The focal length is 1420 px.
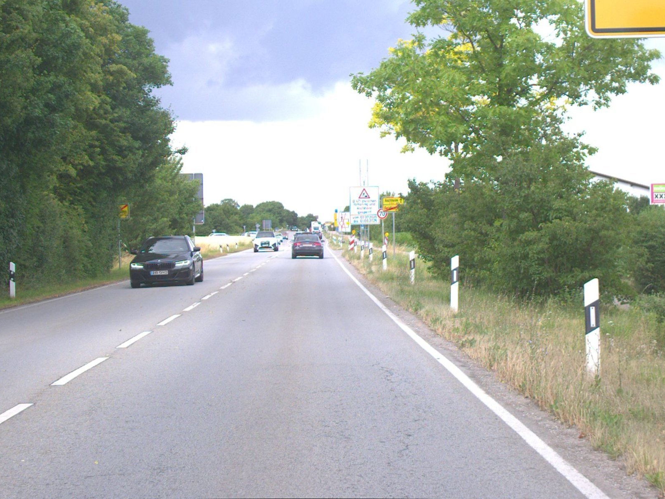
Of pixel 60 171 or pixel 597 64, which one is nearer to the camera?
pixel 597 64

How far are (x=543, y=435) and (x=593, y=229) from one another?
516 inches

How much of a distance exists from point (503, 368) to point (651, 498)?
22.9 ft

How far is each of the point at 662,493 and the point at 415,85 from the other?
66.9 ft

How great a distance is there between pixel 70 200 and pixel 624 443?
1409 inches

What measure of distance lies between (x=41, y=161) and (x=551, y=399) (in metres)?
26.6

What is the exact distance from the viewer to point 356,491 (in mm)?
8315

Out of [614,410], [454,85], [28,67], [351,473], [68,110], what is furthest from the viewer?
[68,110]

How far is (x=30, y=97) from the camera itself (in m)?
29.9

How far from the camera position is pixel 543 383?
1250cm

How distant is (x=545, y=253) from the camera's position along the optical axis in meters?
23.5

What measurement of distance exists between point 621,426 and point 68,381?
6.47m

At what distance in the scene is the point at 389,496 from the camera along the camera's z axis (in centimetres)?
816

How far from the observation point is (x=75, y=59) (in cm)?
3485

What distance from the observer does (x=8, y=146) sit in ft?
109

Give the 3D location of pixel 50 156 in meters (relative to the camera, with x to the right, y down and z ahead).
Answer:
(-7.27, -2.37, 36.58)

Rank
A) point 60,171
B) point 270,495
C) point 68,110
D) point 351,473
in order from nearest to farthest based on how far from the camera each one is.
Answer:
point 270,495
point 351,473
point 68,110
point 60,171

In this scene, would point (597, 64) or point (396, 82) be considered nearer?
point (597, 64)

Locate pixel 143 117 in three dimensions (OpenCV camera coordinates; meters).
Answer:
(-6.56, -4.54, 49.38)

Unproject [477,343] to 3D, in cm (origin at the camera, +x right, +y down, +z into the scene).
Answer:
(180, 116, 1774)

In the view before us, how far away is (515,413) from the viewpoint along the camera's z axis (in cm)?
1169

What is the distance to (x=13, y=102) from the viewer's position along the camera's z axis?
2938 centimetres

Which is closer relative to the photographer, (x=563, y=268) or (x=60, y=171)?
(x=563, y=268)
